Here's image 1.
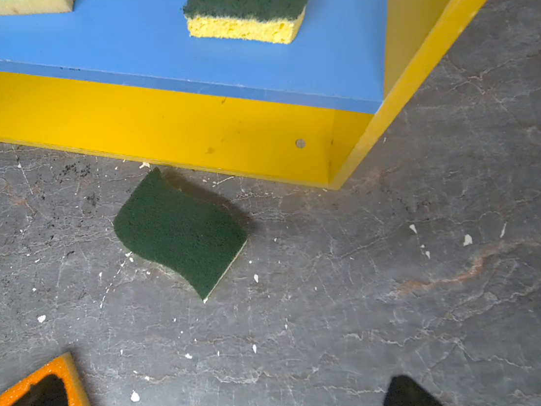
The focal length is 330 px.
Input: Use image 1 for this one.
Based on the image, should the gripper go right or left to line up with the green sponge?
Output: left
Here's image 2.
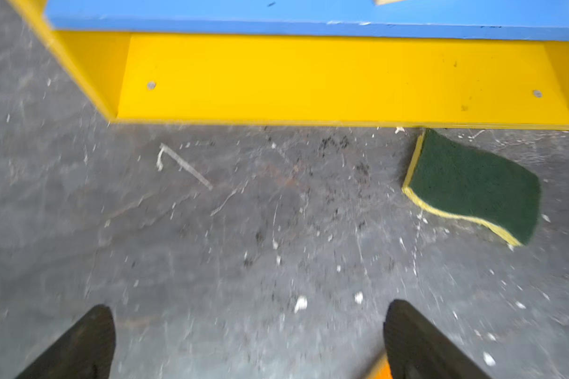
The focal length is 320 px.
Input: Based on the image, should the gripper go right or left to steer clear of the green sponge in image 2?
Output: left
